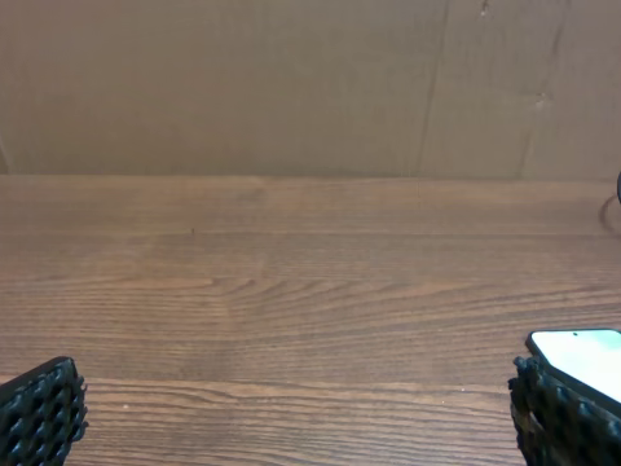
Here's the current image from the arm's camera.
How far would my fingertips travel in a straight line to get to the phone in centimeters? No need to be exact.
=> The phone is 32 centimetres away.
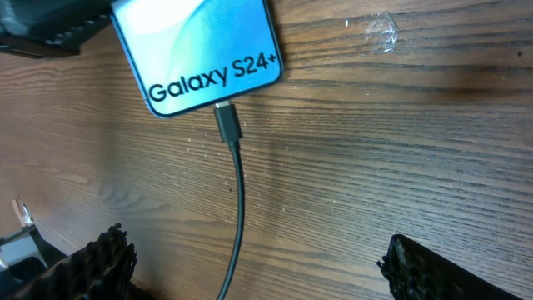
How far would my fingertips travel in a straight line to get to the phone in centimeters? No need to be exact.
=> The phone is 11 centimetres away.
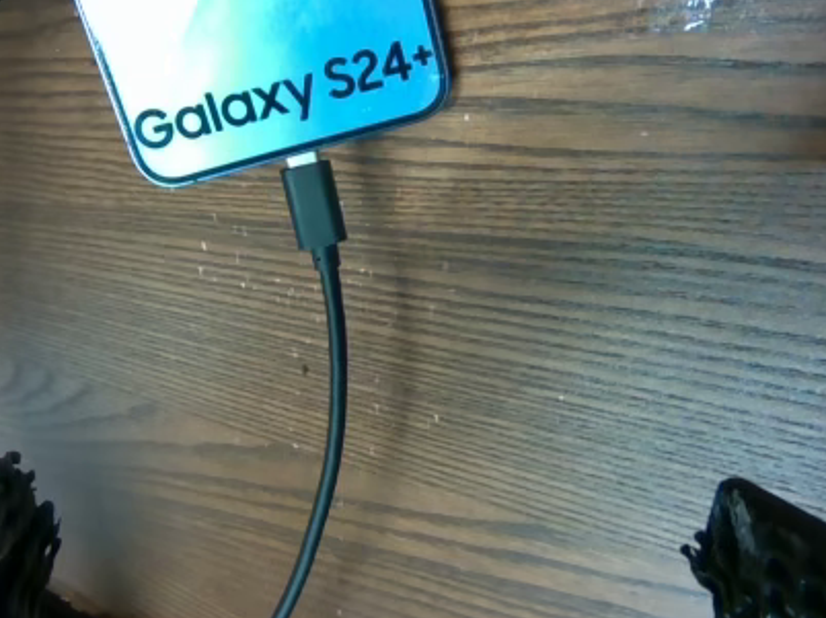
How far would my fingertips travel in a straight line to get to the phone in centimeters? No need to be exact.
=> The phone is 11 centimetres away.
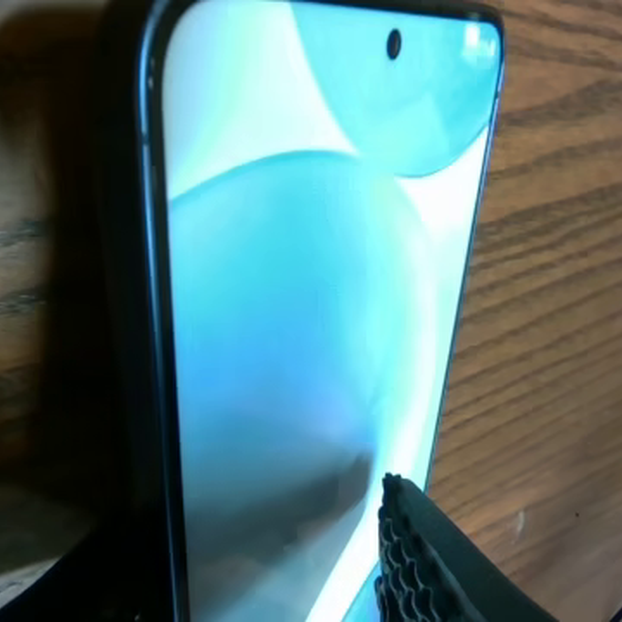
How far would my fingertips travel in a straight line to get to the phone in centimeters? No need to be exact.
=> The phone is 6 centimetres away.
